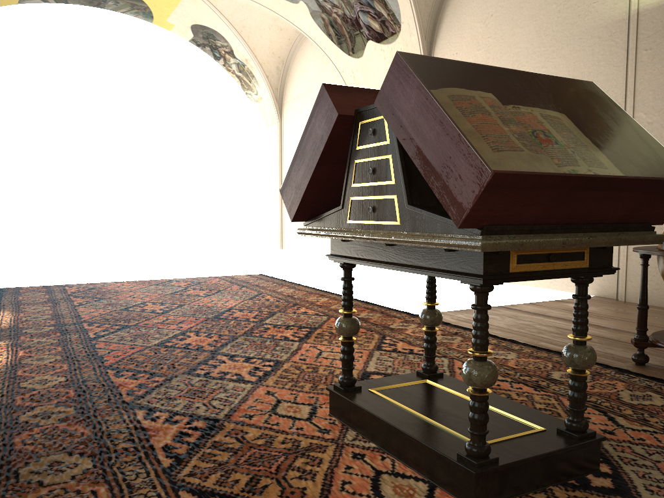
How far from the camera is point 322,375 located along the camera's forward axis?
4.43 m

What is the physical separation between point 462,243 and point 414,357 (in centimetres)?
295

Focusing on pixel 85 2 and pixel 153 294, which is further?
pixel 85 2

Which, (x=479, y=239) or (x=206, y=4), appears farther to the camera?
(x=206, y=4)

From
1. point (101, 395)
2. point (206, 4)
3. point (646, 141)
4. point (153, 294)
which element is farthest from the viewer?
point (206, 4)

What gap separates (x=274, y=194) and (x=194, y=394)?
1597cm

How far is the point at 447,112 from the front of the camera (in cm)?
222

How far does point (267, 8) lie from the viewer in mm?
14930

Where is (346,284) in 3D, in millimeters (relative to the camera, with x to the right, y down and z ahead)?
(90, 212, 3474)

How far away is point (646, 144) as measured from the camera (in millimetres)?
2677

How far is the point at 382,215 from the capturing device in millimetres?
2788

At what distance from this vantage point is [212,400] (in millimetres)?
3874

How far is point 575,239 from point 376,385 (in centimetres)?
168

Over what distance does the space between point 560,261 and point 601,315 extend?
5216 mm

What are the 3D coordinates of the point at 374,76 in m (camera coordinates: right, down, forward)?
(1.00, -4.09, 13.77)

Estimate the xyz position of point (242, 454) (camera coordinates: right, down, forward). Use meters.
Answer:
(-0.47, 1.07, 2.99)

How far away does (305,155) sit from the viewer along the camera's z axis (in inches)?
129

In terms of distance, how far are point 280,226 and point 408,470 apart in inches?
661

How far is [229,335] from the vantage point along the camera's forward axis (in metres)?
5.88

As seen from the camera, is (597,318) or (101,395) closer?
(101,395)

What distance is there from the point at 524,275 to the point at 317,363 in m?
2.68

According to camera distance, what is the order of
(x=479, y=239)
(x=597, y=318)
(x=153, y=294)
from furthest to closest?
(x=153, y=294)
(x=597, y=318)
(x=479, y=239)

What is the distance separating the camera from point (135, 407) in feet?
12.1
